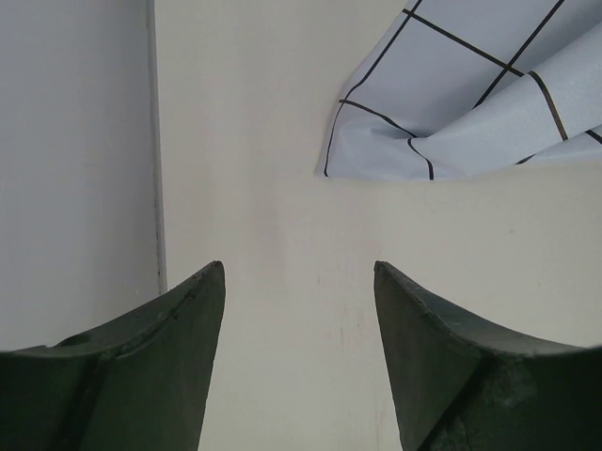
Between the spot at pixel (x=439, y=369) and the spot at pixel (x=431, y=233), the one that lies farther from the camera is the spot at pixel (x=431, y=233).
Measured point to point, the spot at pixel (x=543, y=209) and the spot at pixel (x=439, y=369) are 0.20 metres apart.
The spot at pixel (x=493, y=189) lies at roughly 0.25 metres from the camera.
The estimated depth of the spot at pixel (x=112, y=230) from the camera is 0.41 metres.
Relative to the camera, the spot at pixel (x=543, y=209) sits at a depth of 0.23 metres.
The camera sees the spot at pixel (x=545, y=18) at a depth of 0.23 metres.
